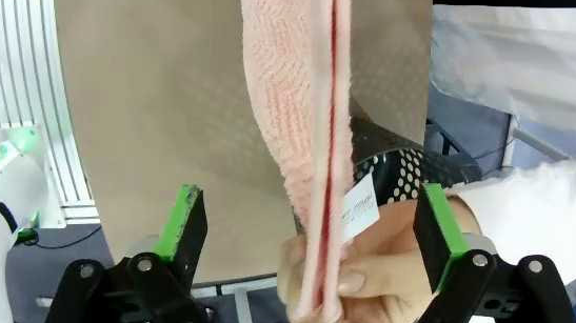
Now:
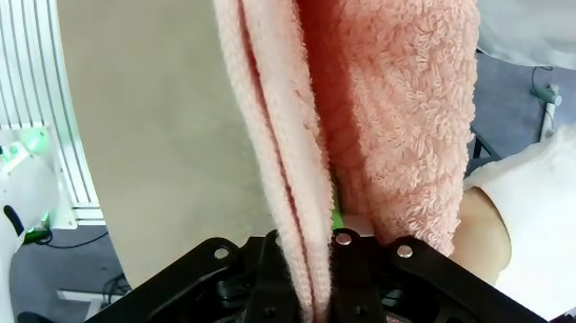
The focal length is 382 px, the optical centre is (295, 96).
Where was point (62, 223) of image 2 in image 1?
[51, 222]
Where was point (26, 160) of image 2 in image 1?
[16, 159]
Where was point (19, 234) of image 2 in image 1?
[13, 231]
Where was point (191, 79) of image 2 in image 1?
[186, 75]
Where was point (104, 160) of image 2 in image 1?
[100, 155]
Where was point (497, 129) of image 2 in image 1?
[465, 129]
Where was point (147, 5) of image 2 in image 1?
[146, 5]
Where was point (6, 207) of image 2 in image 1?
[0, 204]
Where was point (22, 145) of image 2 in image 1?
[12, 144]
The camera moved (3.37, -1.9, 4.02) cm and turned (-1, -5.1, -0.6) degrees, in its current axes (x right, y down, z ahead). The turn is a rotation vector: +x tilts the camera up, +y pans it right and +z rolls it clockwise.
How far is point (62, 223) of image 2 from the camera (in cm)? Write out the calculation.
Match in image 1: (51, 222)
Lens distortion: too large to triangulate
Estimated depth ≈ 68.8 cm
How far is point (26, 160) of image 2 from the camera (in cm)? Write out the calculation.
Match in image 1: (16, 159)
Lens distortion: too large to triangulate
Estimated depth ≈ 61.2 cm
